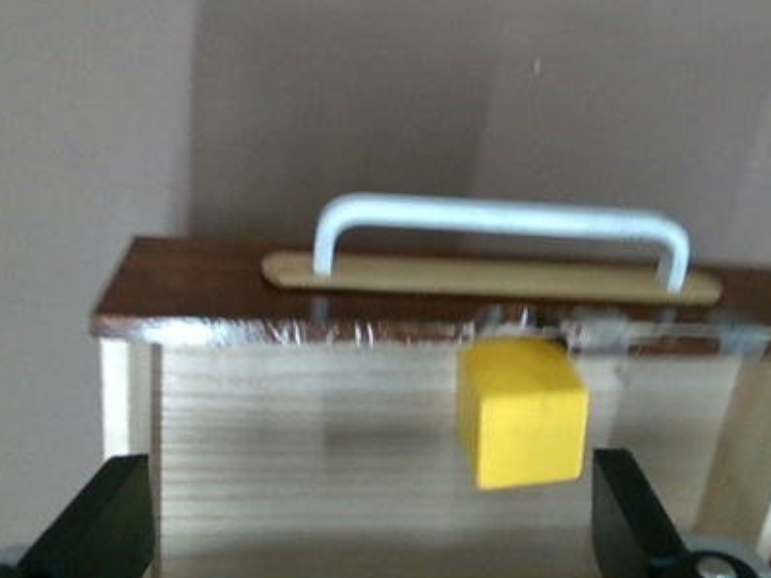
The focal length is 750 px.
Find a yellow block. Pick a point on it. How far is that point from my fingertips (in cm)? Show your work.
Where the fingertips would meet: pixel (374, 464), depth ≈ 16.4 cm
Yellow block: pixel (520, 416), depth ≈ 29.7 cm
Ahead = object depth - fingertip depth = 29.7 - 16.4 = 13.3 cm
Right of the fingertips ≈ 4.9 cm
Down from the fingertips ≈ 2.9 cm
Distance = sqrt(ahead^2 + right^2 + down^2) = sqrt(13.3^2 + 4.9^2 + 2.9^2) = 14.5 cm
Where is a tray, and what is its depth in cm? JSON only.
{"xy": [306, 480], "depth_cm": 37.6}
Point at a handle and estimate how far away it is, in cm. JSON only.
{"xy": [499, 217], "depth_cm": 31.0}
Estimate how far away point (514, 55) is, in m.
0.436
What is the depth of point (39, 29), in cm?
39.0
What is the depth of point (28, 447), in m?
0.477
